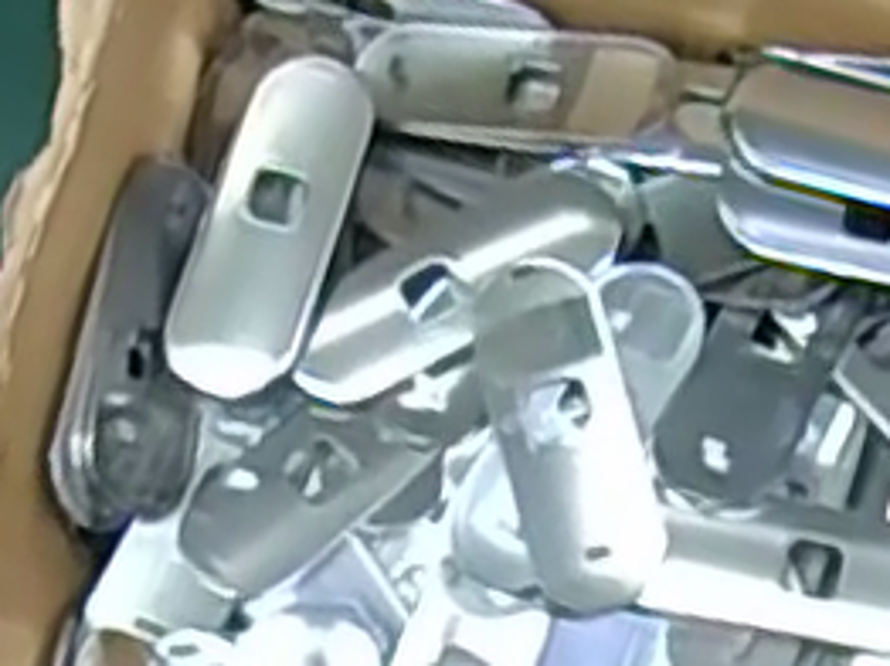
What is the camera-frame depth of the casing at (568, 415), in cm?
27.5
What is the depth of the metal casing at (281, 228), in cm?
28.3
